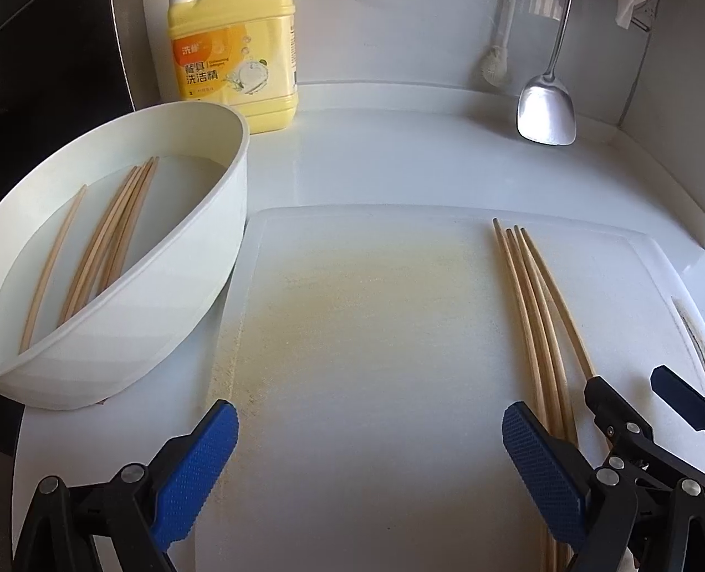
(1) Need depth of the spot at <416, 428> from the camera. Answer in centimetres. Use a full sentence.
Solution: Looking through the camera, the spot at <416, 428> is about 14.5 centimetres away.
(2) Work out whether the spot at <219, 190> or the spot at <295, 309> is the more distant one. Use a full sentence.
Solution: Comparing the spot at <219, 190> with the spot at <295, 309>, the object at greater depth is the spot at <295, 309>.
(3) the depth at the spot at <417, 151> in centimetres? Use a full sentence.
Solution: From the viewpoint of this photo, the spot at <417, 151> is 33.1 centimetres away.
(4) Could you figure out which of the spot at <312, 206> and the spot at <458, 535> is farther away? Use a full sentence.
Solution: For the spot at <312, 206> versus the spot at <458, 535>, the deeper object is the spot at <312, 206>.
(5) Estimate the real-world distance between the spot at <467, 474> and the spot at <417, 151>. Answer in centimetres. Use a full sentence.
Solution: The real-world distance between the spot at <467, 474> and the spot at <417, 151> is approximately 30.3 centimetres.
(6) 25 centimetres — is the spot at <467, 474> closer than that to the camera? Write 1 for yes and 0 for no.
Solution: 1
